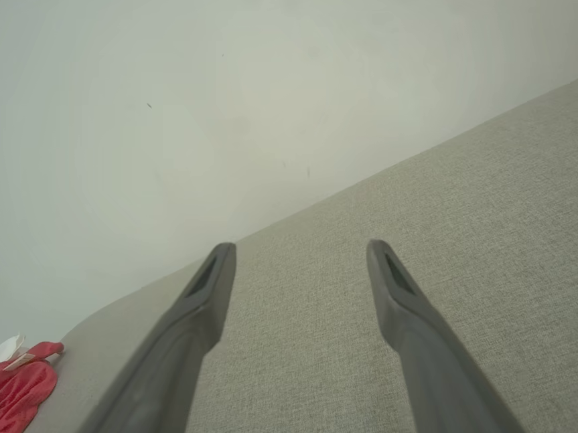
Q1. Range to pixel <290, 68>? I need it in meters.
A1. It's roughly 0.570 meters from the lens.

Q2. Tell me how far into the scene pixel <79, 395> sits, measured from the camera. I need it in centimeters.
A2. Somewhere near 38.6 centimeters.

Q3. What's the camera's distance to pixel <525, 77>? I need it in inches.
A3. 20.4 inches from the camera.

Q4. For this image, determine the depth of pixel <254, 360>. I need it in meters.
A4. Depth: 0.270 meters.

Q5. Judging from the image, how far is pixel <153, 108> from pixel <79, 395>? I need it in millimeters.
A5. My estimate is 480 millimeters.

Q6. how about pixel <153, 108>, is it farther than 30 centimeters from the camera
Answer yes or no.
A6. Yes

